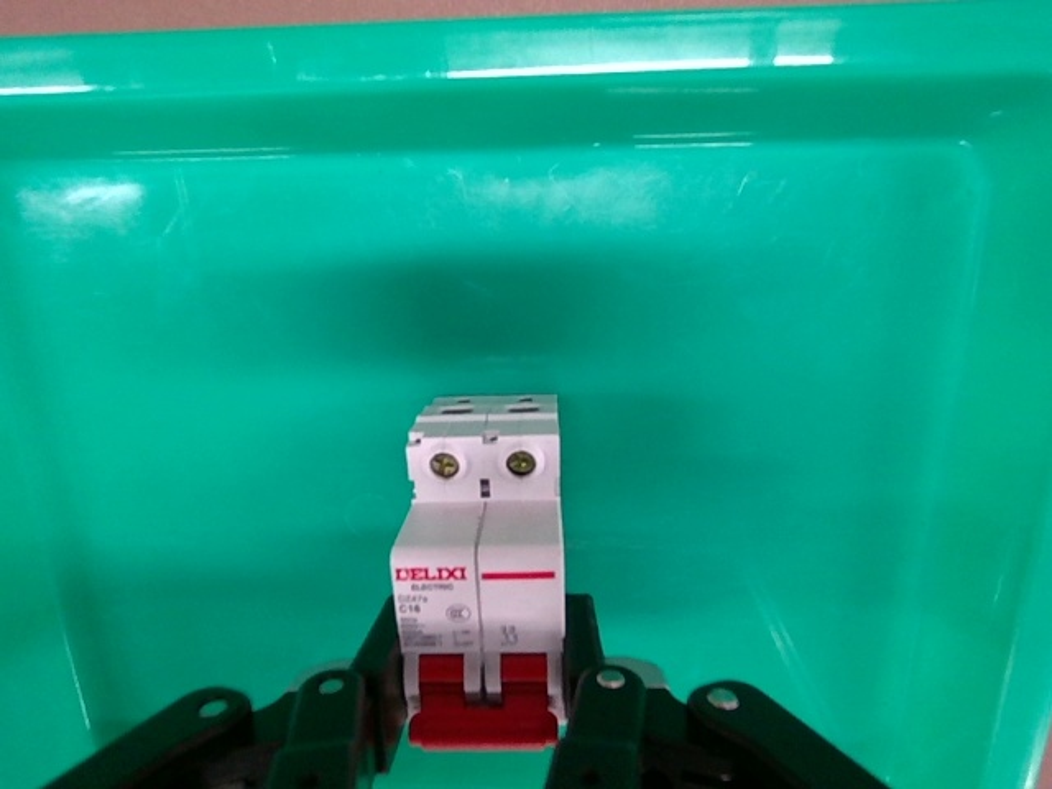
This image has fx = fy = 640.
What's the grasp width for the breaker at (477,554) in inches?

Best guess: 1.4 in.

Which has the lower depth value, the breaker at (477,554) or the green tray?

The closer one is the breaker.

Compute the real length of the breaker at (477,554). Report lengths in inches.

My estimate is 3.4 in.

